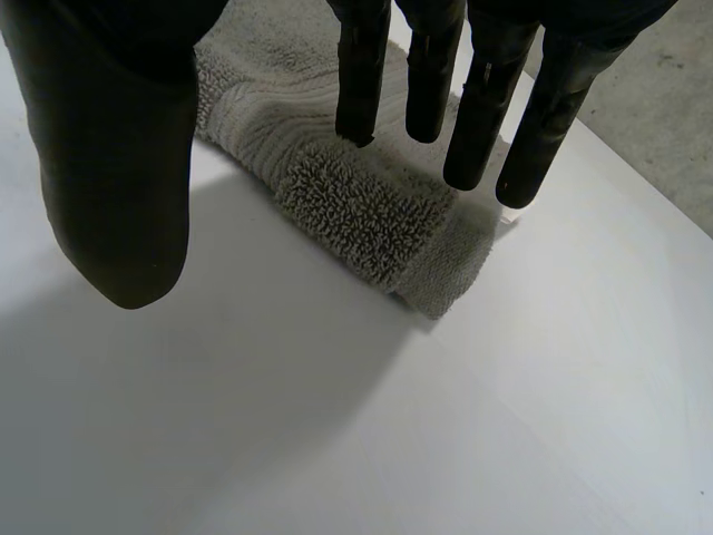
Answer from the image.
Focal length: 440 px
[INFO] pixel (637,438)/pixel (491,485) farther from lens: pixel (637,438)
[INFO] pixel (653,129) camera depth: 54.8 centimeters
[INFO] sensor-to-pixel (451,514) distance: 12.8 centimeters
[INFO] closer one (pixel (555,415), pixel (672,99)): pixel (555,415)
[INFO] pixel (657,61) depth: 51.8 centimeters
